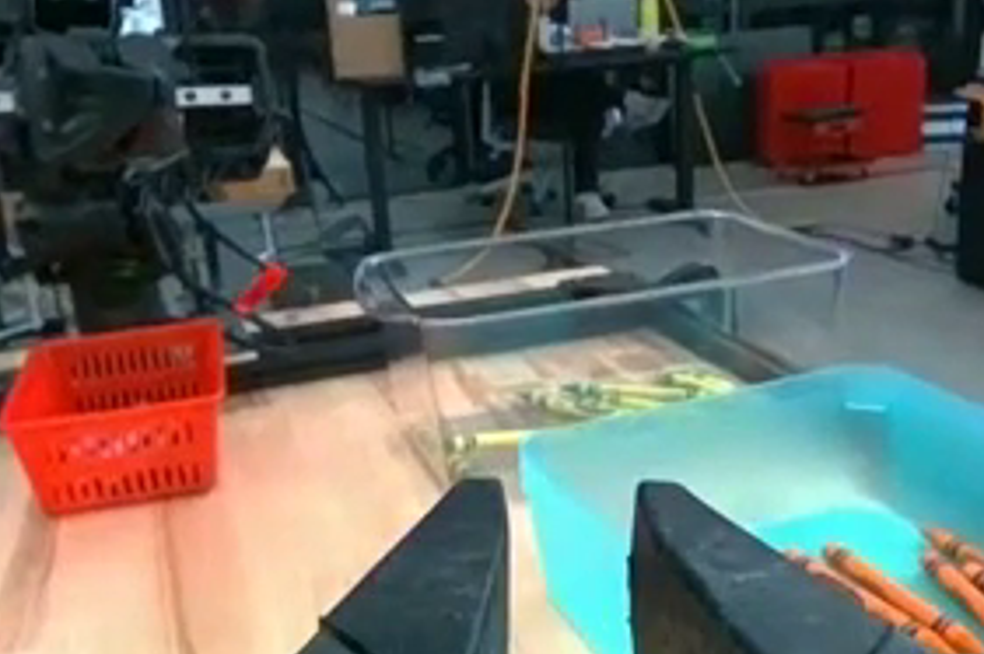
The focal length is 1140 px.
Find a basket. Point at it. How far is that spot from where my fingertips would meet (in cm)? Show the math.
Where the fingertips would meet: pixel (590, 549), depth: about 10.9 cm
Basket: pixel (106, 435), depth: about 57.7 cm
Forward = object depth - fingertip depth = 57.7 - 10.9 = 46.8 cm
Right of the fingertips: about -19.9 cm
Down from the fingertips: about 2.2 cm
Straight-line distance = sqrt(forward^2 + right^2 + down^2) = sqrt(46.8^2 + (-19.9)^2 + 2.2^2) = 50.9 cm
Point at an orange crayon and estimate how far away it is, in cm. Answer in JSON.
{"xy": [954, 582], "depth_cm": 45.0}
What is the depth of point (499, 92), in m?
4.502
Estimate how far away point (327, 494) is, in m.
0.590
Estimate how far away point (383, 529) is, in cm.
54.9
